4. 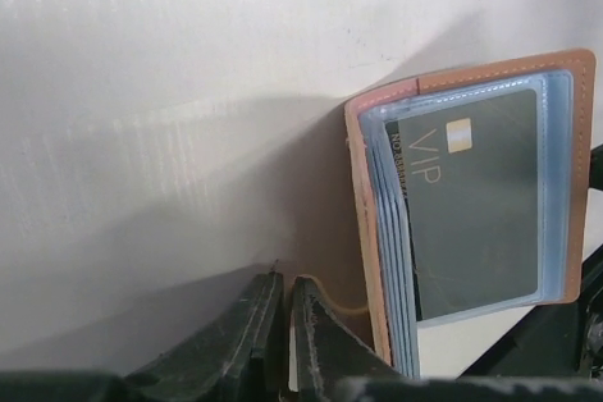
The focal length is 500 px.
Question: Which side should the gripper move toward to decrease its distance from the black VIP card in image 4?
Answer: Right

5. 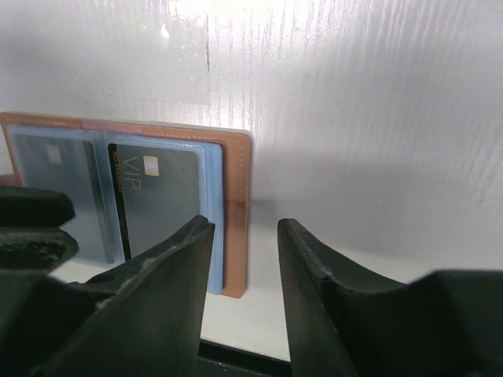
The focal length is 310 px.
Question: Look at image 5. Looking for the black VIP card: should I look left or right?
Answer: Left

